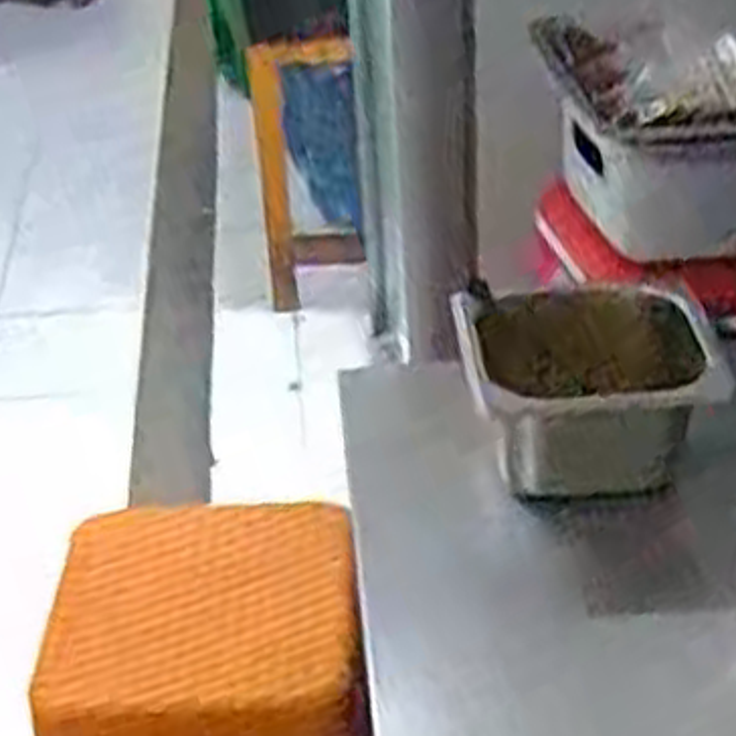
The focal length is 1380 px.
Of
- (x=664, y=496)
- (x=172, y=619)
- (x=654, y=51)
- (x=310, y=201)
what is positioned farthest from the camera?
(x=310, y=201)

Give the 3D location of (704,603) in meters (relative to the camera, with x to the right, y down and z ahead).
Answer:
(0.212, 0.148, 0.851)

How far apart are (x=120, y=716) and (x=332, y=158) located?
5.767 ft

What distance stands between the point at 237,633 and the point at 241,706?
0.205 feet

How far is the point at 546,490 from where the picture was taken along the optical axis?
3.084ft

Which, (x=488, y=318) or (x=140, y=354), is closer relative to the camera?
(x=488, y=318)

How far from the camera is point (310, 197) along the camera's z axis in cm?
287.2

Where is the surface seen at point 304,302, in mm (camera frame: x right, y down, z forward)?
(-117, -120, 2615)

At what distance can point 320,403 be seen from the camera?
8.028ft

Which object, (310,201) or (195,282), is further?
(310,201)

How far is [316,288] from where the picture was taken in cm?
258.4

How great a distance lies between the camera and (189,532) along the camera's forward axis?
4.156 ft

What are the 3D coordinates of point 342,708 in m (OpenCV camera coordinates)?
(-0.022, 0.287, 1.149)

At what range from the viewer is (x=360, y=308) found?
8.281 ft

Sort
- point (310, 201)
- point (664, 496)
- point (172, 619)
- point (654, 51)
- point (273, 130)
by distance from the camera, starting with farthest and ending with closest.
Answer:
point (310, 201) > point (273, 130) > point (172, 619) > point (654, 51) > point (664, 496)

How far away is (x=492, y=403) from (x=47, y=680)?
1.657 ft

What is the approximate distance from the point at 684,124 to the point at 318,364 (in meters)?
1.449

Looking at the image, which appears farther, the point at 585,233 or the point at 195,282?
the point at 195,282

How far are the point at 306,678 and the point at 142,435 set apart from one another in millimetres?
1438

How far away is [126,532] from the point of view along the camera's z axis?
129.3 centimetres

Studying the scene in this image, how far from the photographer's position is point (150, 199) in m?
2.786

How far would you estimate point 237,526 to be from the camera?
127.9 centimetres

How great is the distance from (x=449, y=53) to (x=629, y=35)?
348mm
